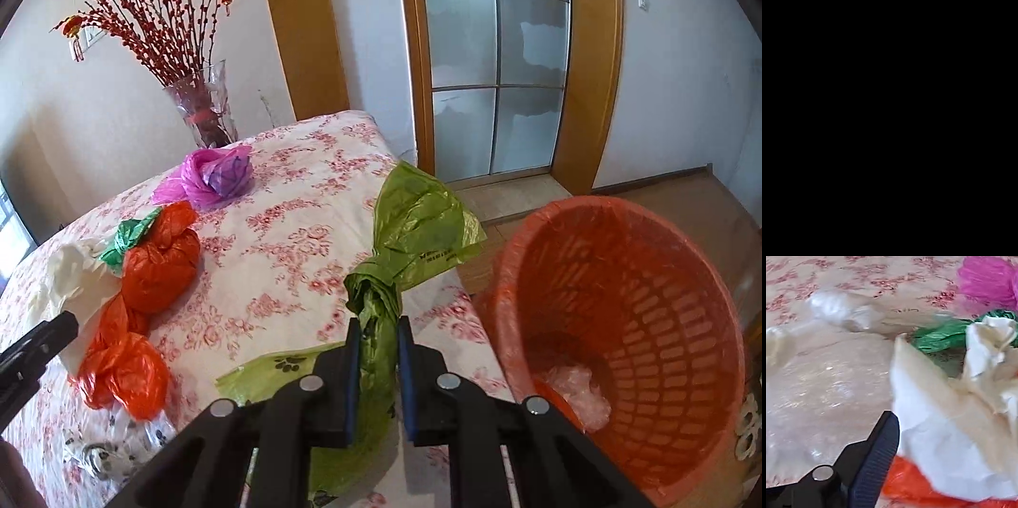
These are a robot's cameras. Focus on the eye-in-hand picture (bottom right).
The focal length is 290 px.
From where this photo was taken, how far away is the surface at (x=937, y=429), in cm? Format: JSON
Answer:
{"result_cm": 14.9}
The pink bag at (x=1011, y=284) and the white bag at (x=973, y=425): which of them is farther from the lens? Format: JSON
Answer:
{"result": "pink bag"}
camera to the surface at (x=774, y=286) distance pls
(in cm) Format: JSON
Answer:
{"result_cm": 38.2}
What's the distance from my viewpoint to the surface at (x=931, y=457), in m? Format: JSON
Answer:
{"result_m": 0.153}
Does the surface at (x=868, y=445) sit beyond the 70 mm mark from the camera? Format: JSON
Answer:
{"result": true}
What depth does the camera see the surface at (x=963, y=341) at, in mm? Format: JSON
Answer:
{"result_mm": 223}
